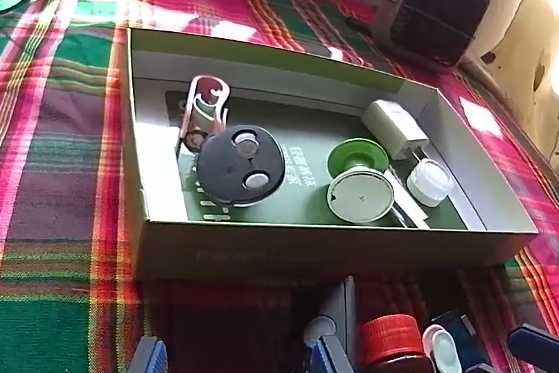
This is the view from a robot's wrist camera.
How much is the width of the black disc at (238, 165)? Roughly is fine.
41 millimeters

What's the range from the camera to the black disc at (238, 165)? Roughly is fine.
196 millimeters

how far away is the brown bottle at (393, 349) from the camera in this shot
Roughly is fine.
148 millimeters

